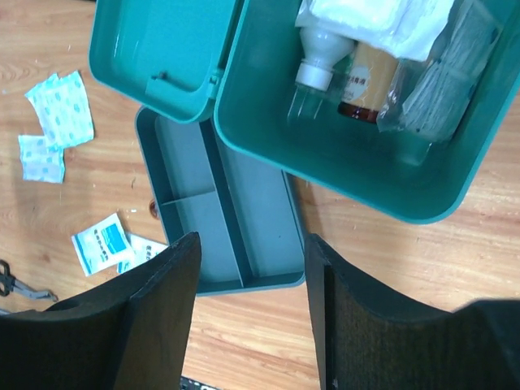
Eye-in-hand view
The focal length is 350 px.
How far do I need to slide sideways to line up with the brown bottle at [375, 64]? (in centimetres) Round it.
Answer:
right 9 cm
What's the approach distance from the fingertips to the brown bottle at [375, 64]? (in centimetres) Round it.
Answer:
approximately 16 cm
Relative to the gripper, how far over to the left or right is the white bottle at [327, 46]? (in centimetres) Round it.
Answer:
right 5 cm
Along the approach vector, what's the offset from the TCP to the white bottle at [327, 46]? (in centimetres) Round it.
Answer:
approximately 18 cm
